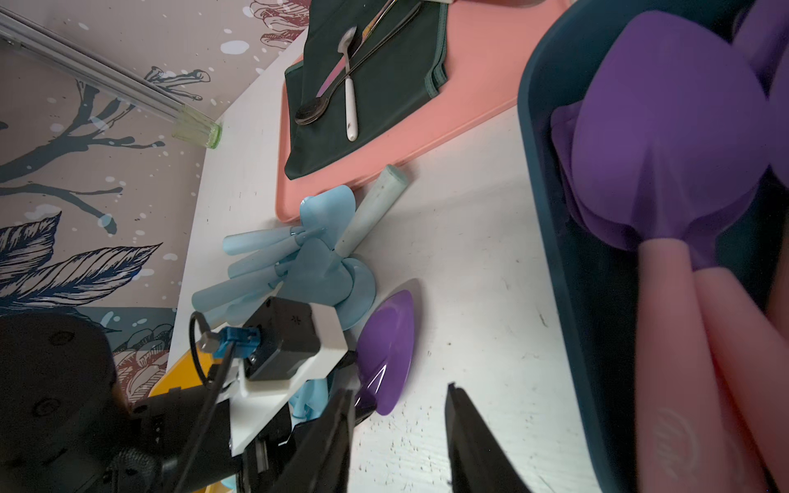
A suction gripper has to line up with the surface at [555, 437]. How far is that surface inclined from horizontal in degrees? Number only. 0
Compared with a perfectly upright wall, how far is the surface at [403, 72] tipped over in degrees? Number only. 88
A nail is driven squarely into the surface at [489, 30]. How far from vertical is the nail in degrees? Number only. 2
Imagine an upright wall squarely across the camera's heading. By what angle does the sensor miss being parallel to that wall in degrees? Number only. 51
